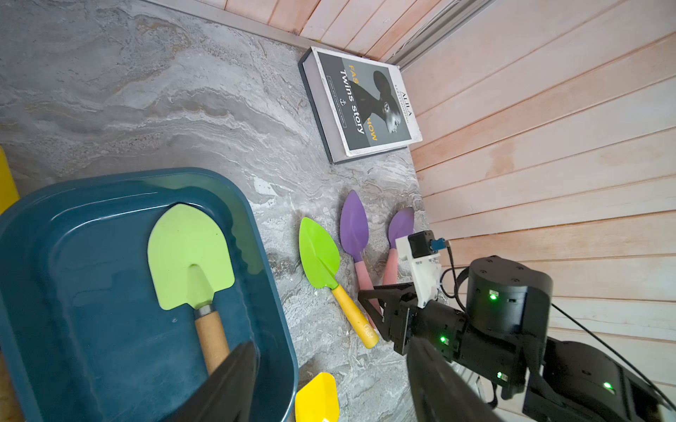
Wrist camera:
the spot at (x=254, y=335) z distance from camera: 10.9 inches
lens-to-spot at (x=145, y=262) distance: 8.9 inches
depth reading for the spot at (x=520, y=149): 19.1 inches
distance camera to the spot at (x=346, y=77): 16.2 inches
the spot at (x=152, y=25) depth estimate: 10.5 inches
